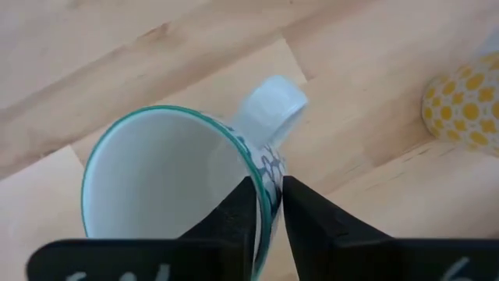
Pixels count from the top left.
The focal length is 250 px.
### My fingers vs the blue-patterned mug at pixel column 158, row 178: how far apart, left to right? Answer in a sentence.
For the fingers to line up with the blue-patterned mug at pixel column 158, row 178, the hand should shift 5.8 cm to the left.

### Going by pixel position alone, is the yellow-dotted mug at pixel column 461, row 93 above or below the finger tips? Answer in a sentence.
The yellow-dotted mug at pixel column 461, row 93 appears above the finger tips in the shot.

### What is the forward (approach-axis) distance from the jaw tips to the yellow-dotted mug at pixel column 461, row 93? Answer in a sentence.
The forward distance from the fingertips along the tool axis to the yellow-dotted mug at pixel column 461, row 93 is 7.8 cm.

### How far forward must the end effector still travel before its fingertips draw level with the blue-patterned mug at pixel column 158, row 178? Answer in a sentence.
To be level with the blue-patterned mug at pixel column 158, row 178, the gripper must still advance 2.5 cm.

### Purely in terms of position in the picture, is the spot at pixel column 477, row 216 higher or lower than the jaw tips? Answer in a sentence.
In the picture, the spot at pixel column 477, row 216 appears lower than the jaw tips.

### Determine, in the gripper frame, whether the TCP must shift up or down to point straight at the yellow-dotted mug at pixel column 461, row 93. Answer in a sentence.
To aim directly at the yellow-dotted mug at pixel column 461, row 93, the end effector must shift, in its own frame, up.

